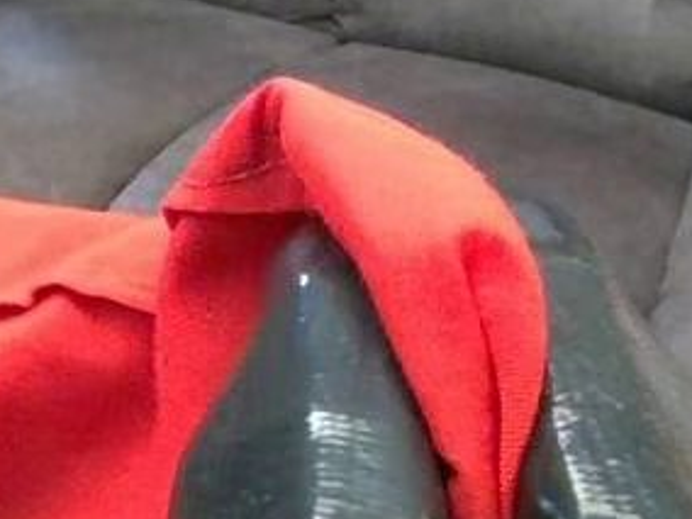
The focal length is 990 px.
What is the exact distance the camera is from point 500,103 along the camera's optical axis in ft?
3.305

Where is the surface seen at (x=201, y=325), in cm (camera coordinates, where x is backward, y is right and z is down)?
(-9.6, -1.4, 0.6)

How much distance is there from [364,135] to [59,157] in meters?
0.894

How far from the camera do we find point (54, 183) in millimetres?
901

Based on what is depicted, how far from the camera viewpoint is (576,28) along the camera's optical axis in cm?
106.2

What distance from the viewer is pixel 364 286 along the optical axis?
6.5 cm

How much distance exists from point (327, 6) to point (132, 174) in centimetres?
42.9

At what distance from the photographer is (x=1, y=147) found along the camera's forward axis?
93.1 centimetres

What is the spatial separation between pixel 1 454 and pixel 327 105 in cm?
5.7

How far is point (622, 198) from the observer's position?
2.861 feet

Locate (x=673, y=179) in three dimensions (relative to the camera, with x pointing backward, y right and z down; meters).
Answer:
(-0.914, 0.296, -0.073)

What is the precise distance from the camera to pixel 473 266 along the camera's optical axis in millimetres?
64

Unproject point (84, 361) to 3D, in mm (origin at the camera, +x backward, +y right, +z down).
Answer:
(-109, -30, 11)

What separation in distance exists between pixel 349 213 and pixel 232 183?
27mm

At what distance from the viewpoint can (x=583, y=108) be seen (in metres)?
1.019

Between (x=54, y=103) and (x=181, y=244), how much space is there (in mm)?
935

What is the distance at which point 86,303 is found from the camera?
111mm
